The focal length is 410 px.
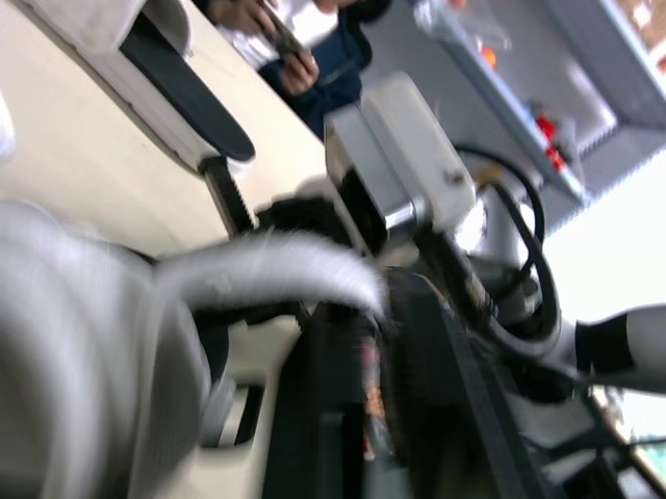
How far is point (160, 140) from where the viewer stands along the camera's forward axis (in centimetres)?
30.3

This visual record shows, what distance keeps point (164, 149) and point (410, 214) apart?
24.0 centimetres

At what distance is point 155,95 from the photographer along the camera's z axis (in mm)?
289

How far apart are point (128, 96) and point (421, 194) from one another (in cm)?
25.6

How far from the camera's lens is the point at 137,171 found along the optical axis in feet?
0.859

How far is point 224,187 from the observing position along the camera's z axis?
17.7 cm

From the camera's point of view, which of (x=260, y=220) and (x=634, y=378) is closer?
(x=260, y=220)

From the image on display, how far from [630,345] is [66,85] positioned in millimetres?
411

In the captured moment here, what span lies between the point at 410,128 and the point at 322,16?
114.0 centimetres

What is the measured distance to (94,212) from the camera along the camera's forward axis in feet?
0.696

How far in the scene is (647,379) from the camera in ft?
0.889

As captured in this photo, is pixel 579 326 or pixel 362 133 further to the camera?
pixel 579 326

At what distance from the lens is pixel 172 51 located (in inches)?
13.78

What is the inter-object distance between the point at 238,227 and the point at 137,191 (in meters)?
0.115

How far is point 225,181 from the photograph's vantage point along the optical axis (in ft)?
0.588

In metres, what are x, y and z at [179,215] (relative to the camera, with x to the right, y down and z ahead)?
(-0.102, -0.021, 0.267)

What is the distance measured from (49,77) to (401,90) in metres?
0.237

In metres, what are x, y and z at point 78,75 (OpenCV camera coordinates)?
(-0.173, -0.117, 0.273)

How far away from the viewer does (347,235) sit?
0.506 feet

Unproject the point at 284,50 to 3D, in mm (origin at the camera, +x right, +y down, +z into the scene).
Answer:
(-112, -437, 900)

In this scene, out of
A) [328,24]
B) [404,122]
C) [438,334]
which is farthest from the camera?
[328,24]

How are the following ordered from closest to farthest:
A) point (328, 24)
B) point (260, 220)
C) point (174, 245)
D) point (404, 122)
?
point (404, 122), point (260, 220), point (174, 245), point (328, 24)

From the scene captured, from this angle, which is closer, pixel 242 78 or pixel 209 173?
pixel 209 173
